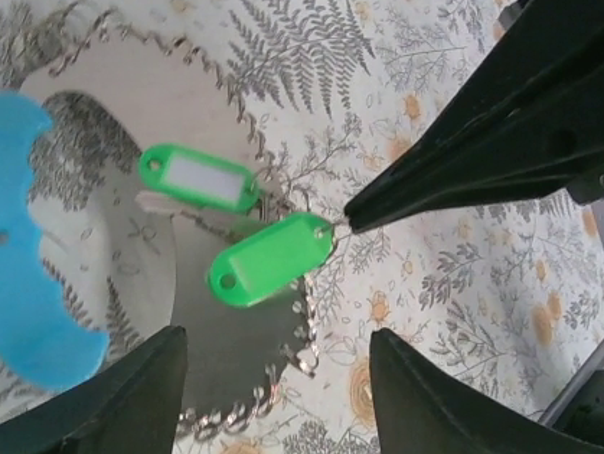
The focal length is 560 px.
| the spot at pixel (x=199, y=379) depth from viewpoint | 20.1 cm |
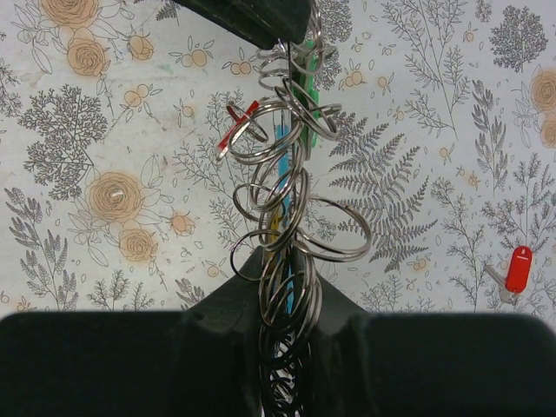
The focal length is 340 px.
| the spot at pixel (x=323, y=66) depth from viewpoint | 28.7 cm |
